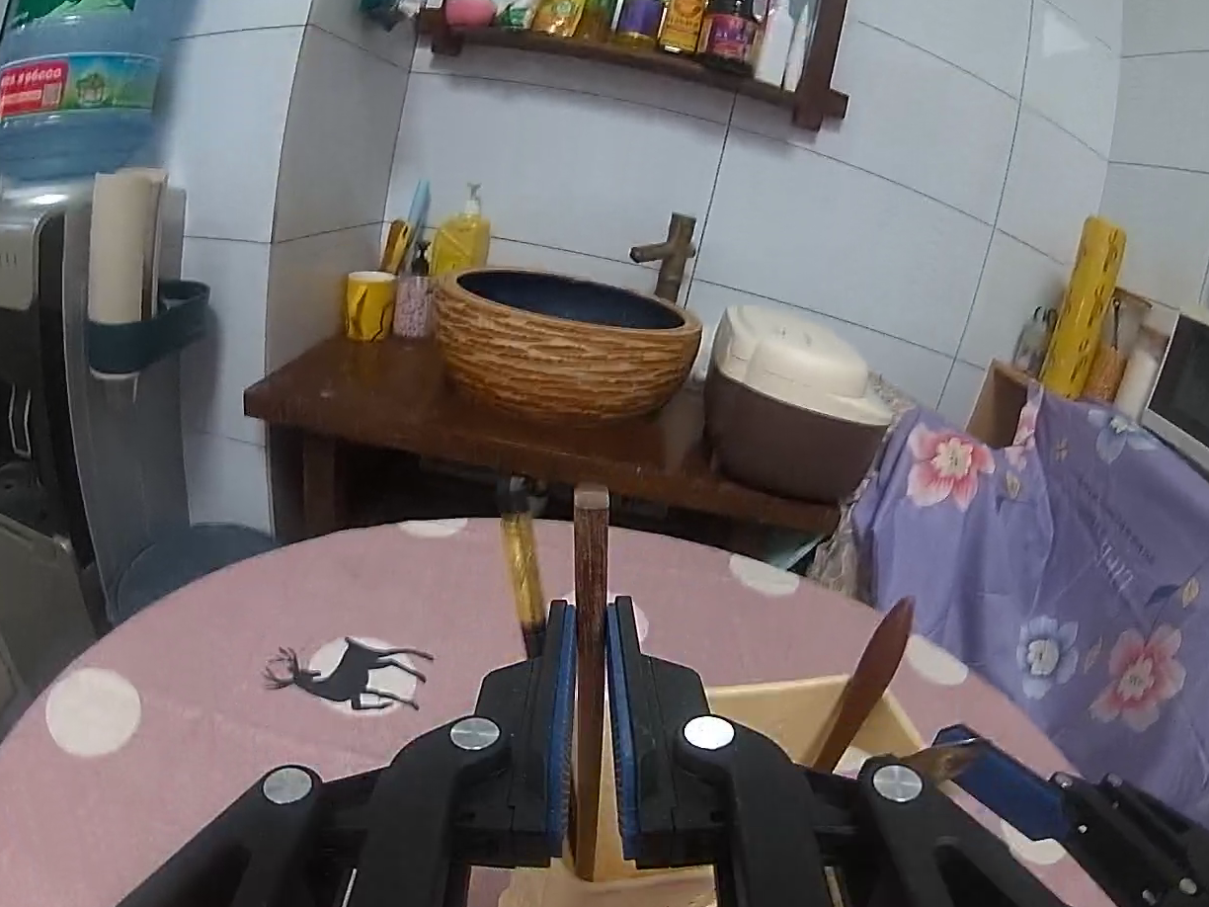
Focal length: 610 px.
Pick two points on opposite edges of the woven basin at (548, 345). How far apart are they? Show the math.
True size ≈ 33.5 cm
Opposite edges: (437, 324), (687, 375)
Size in the image = √((687 - 437)² + (375 - 324)²) = 255 px
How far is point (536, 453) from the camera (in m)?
0.710
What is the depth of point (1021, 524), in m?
0.730
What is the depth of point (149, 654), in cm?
30.6
